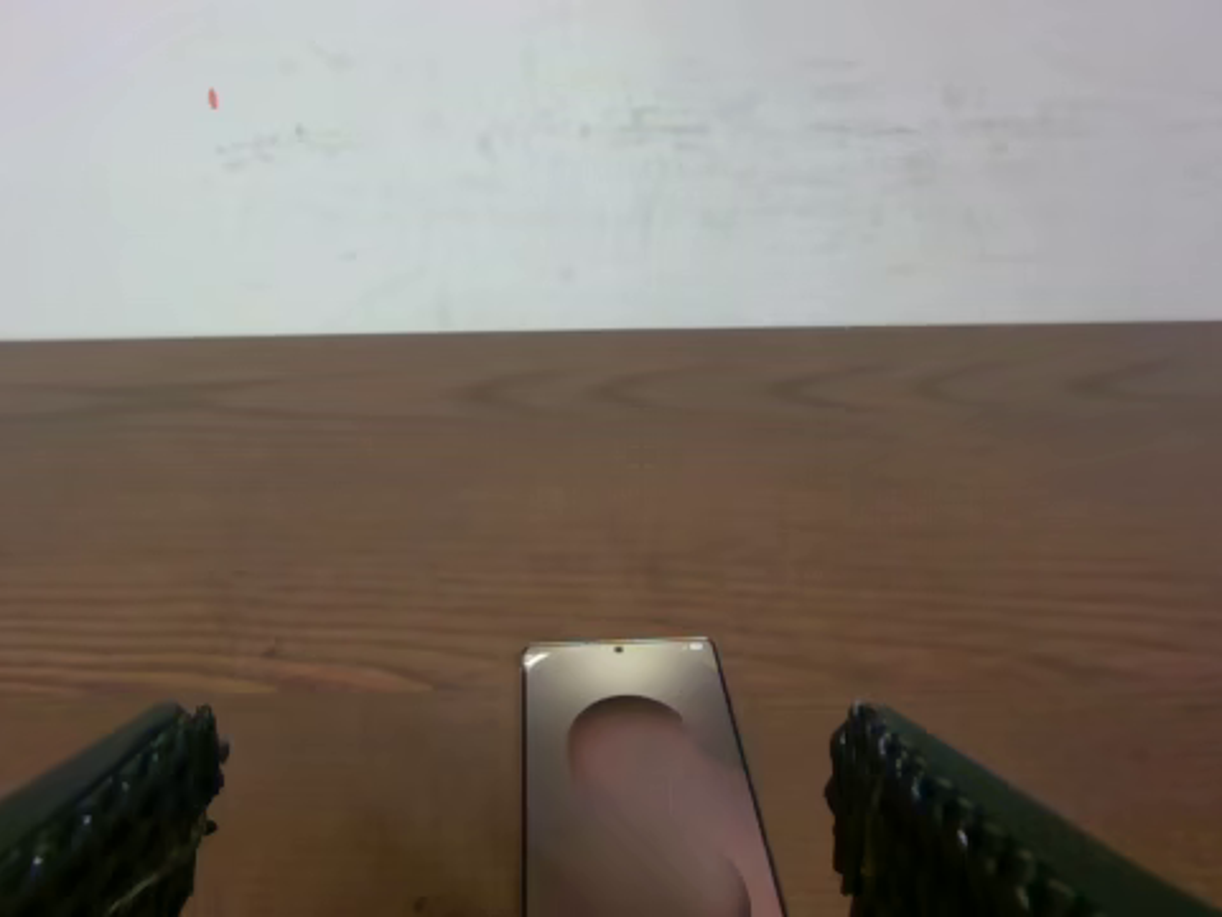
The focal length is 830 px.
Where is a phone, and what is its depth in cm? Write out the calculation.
Pixel: (647, 844)
Endpoints: (526, 780), (748, 777)
Size in pixels = sqrt((748 - 526)**2 + (780 - 777)**2) = 222 px
Physical size ~ 7.8 cm
Depth = focal length * physical size / size in pixels = 830 * 7.8 / 222 = 29.2 cm
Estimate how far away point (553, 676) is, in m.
0.332
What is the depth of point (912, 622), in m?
0.355
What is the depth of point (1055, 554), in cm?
39.2
